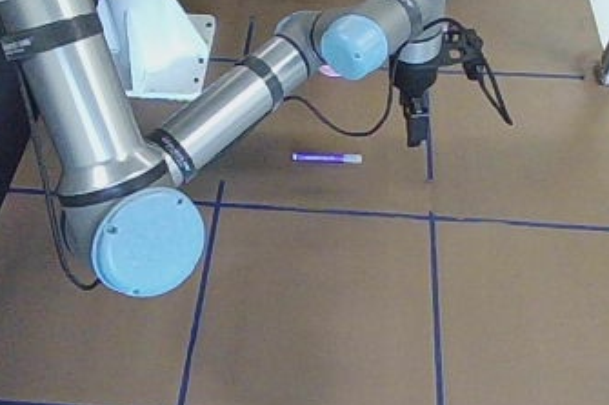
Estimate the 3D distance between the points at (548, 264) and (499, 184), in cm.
18.9
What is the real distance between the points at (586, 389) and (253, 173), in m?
0.695
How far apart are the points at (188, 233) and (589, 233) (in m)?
0.826
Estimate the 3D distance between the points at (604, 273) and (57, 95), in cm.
94.9
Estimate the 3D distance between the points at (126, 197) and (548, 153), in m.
0.947
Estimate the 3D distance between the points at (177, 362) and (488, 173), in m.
0.683
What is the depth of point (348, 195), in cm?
126.8
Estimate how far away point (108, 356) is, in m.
1.080
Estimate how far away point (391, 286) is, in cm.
115.4
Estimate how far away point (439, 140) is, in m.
1.349
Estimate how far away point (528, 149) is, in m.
1.336
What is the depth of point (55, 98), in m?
0.634
